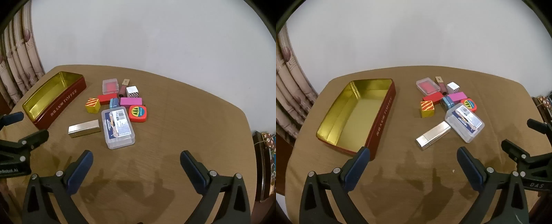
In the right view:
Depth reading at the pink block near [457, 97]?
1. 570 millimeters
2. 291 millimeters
2
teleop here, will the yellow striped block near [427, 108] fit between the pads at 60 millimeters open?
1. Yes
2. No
1
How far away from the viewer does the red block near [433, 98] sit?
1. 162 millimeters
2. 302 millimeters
2
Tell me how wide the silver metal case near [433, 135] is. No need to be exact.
28 millimeters
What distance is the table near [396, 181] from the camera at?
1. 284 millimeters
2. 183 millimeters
2
